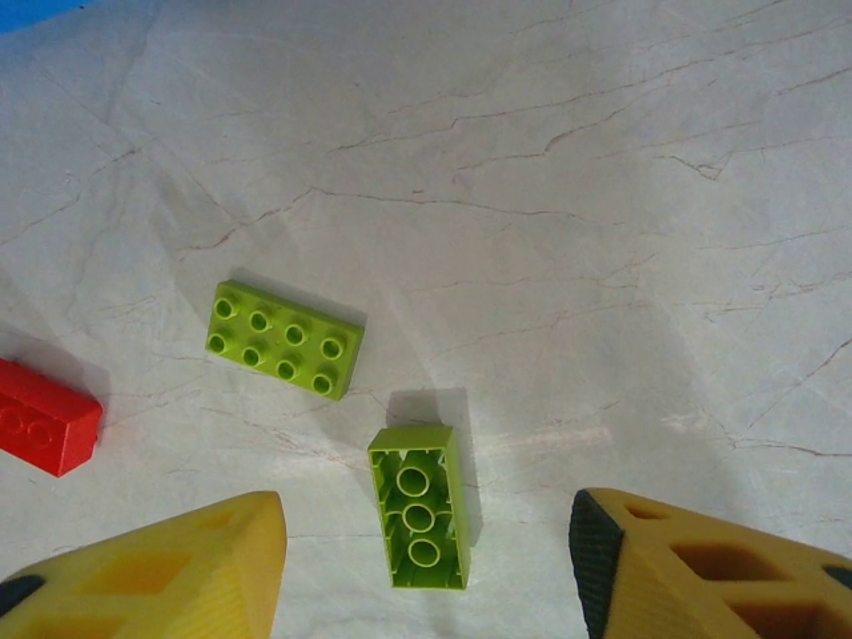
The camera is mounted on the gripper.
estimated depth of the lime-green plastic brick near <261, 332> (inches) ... 8
